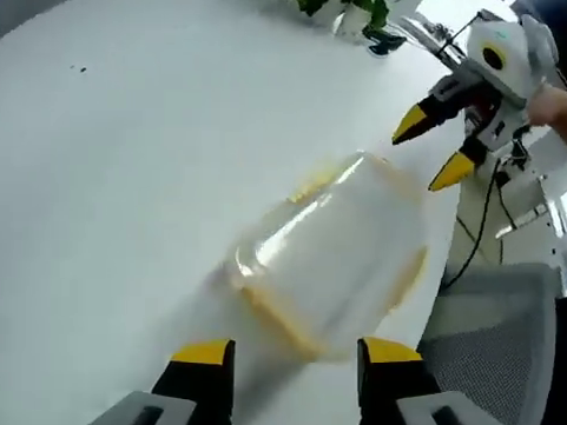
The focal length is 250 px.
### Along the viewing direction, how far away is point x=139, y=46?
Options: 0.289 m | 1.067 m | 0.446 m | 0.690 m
0.289 m

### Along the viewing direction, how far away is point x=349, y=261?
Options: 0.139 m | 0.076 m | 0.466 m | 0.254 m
0.254 m

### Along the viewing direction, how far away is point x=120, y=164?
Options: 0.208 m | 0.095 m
0.208 m

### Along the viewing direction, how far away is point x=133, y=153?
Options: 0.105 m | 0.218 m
0.218 m

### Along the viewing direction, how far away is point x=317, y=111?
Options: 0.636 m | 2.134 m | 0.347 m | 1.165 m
0.347 m

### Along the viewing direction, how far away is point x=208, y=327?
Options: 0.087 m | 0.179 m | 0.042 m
0.179 m

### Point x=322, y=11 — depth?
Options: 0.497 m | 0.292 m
0.497 m

